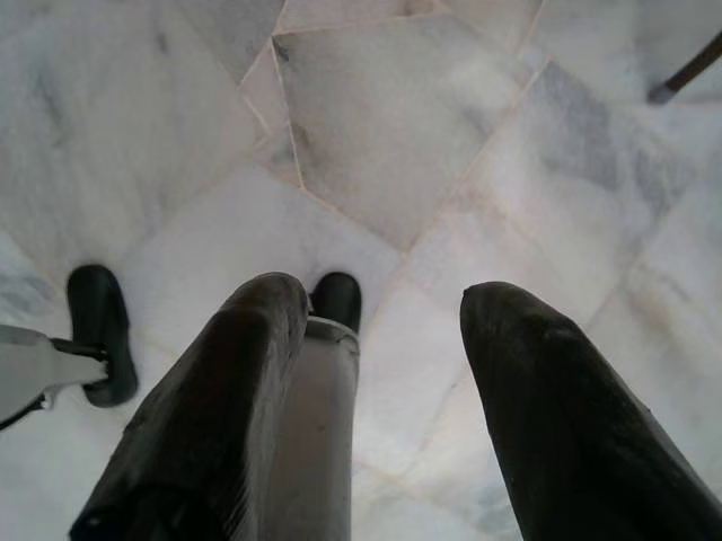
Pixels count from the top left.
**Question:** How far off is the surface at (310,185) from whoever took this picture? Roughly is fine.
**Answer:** Approximately 24 in

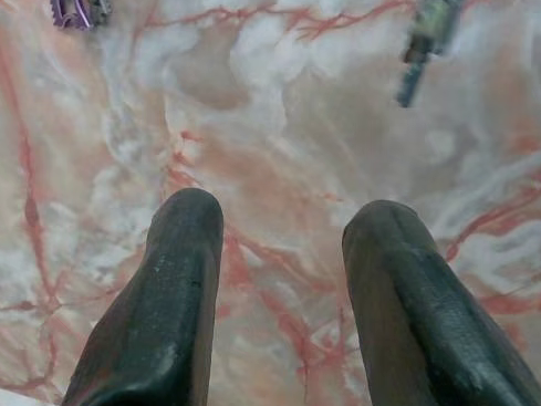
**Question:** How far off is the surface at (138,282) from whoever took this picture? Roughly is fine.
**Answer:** Approximately 3 in

